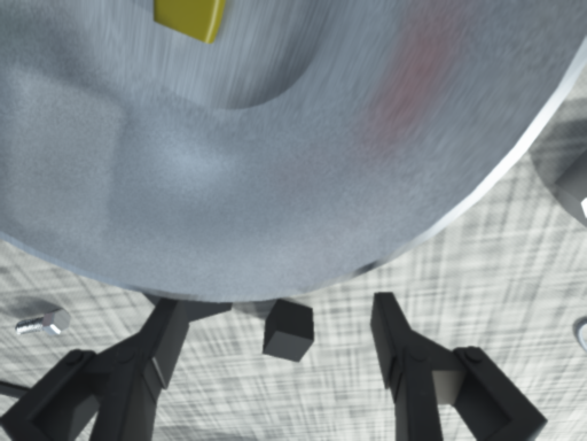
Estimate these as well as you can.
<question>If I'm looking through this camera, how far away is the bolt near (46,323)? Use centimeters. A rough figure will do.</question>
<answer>18 cm, roughly.</answer>
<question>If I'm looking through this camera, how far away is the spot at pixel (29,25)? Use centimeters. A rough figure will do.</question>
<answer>10 cm, roughly.</answer>
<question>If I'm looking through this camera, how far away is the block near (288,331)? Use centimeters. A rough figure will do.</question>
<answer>17 cm, roughly.</answer>
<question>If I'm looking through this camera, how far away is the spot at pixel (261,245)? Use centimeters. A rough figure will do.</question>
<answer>12 cm, roughly.</answer>
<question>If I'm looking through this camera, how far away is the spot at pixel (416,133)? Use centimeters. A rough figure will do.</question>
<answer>10 cm, roughly.</answer>
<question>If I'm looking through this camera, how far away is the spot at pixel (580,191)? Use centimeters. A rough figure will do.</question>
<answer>13 cm, roughly.</answer>
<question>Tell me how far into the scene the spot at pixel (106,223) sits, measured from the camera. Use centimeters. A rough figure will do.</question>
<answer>11 cm, roughly.</answer>
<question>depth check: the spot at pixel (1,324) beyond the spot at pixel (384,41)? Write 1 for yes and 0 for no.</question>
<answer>1</answer>
